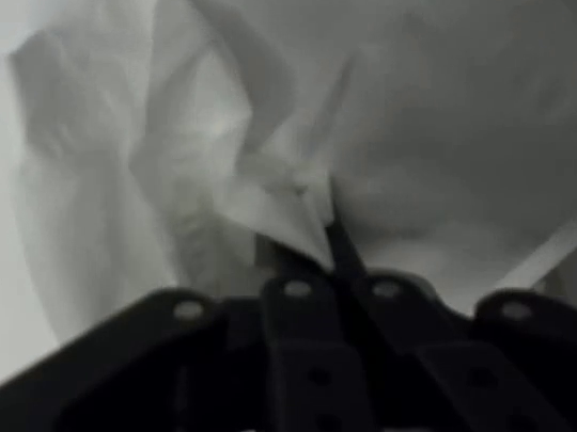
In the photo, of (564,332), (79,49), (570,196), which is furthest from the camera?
(570,196)

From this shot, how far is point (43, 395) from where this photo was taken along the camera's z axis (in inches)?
3.85

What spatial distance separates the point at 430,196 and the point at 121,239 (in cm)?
6.3

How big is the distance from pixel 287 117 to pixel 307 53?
0.01 m

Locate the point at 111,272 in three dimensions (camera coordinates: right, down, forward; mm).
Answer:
(-37, 12, 160)

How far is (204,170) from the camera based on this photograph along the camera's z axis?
6.15 inches

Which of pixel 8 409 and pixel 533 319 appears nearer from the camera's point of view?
pixel 8 409

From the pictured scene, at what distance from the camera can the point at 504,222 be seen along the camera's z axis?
0.566 ft

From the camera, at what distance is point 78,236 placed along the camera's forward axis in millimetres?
156

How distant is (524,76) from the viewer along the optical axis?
0.513 ft

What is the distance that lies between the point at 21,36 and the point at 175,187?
0.141ft

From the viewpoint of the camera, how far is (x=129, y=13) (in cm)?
14.4

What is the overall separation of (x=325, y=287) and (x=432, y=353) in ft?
0.09

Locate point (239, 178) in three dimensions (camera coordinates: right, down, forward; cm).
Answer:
(-1.0, -0.7, 15.6)

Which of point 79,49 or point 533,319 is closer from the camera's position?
point 533,319

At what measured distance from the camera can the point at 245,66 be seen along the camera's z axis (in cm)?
15.1

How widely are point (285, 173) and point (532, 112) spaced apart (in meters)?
0.05

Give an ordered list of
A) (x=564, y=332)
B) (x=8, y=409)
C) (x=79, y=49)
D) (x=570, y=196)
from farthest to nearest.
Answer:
1. (x=570, y=196)
2. (x=79, y=49)
3. (x=564, y=332)
4. (x=8, y=409)

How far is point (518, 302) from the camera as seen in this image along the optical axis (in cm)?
13.0

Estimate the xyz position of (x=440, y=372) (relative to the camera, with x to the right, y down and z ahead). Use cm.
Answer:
(1.8, 2.0, 10.4)

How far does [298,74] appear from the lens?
154 mm

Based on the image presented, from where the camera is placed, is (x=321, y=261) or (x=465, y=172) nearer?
(x=321, y=261)

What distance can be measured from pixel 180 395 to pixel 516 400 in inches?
1.89
